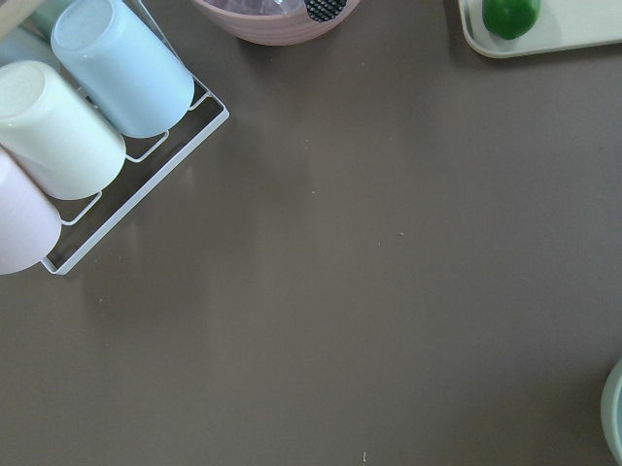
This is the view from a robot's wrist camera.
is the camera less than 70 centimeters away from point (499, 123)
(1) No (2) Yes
2
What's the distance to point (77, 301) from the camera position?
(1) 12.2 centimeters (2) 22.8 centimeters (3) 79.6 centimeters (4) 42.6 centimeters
4
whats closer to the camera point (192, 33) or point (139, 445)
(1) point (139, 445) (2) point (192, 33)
1
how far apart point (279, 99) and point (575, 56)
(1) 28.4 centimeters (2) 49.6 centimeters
1
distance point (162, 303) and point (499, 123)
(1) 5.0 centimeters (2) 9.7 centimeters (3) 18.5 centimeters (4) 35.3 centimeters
4
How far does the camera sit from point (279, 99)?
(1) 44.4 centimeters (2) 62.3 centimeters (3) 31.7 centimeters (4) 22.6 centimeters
1
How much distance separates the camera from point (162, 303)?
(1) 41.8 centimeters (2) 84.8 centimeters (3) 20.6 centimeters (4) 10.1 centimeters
1
